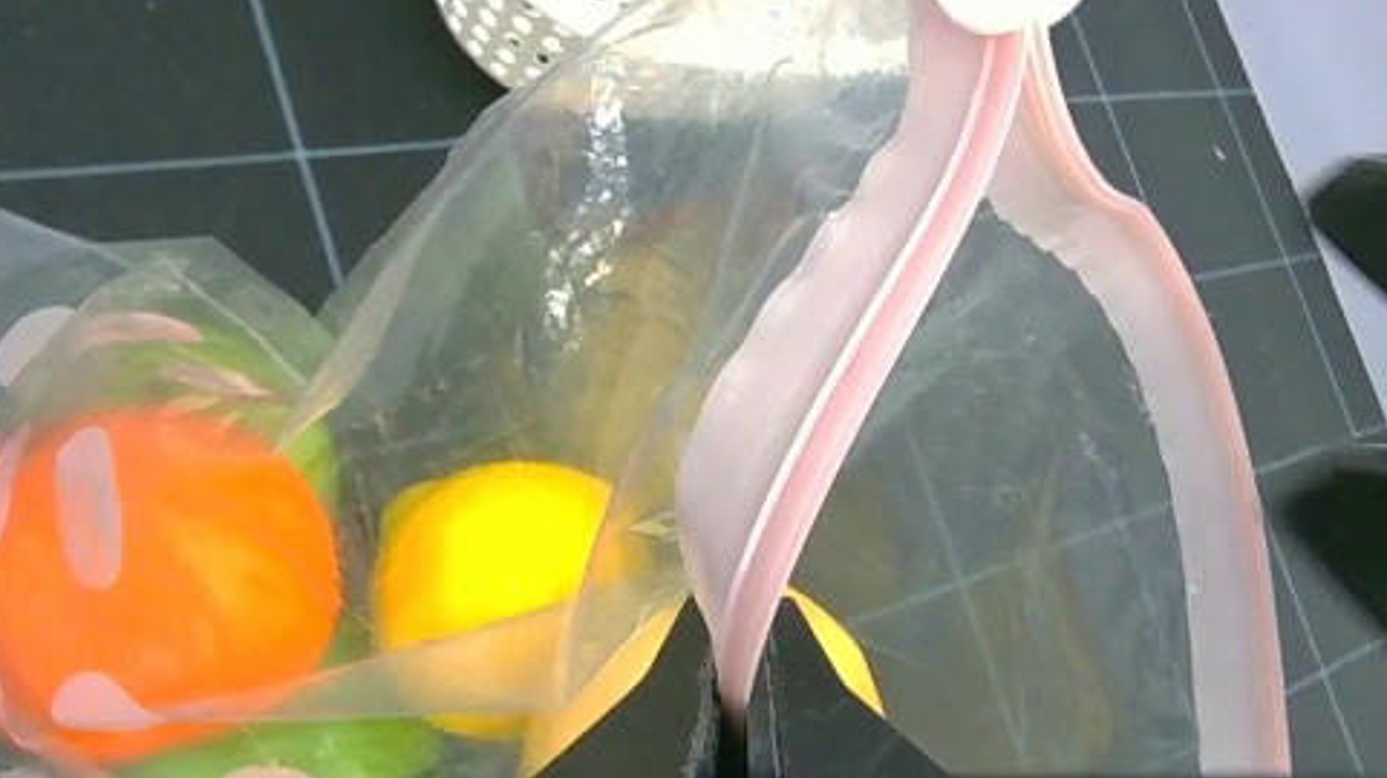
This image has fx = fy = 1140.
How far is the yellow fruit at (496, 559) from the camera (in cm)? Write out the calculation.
Real size ≈ 5.1 cm
Endpoints: (427, 642), (572, 470)
Size in pixels = sqrt((572 - 427)^2 + (642 - 470)^2) = 225 px
Depth = focal length * real size / size in pixels = 1140 * 5.1 / 225 = 25.8 cm
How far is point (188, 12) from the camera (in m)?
0.382
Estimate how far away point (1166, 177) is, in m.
0.621
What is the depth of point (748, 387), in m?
0.116
